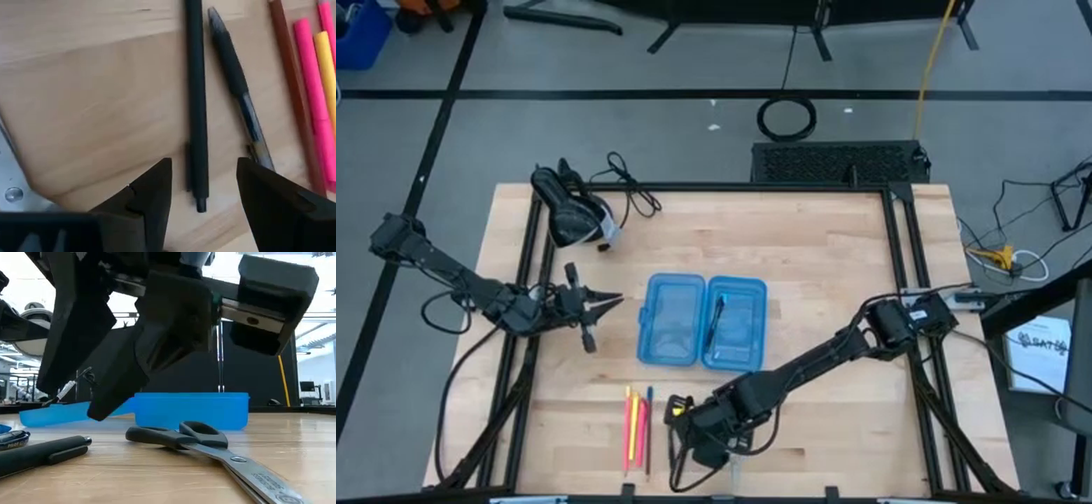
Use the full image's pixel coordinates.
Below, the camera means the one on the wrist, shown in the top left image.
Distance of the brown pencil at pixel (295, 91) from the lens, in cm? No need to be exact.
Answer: 15 cm
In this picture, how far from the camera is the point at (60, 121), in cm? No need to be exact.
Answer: 11 cm
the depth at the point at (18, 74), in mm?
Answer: 99 mm
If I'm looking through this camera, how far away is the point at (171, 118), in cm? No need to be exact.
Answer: 12 cm
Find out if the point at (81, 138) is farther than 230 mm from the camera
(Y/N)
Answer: N
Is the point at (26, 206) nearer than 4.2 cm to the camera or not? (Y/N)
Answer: N
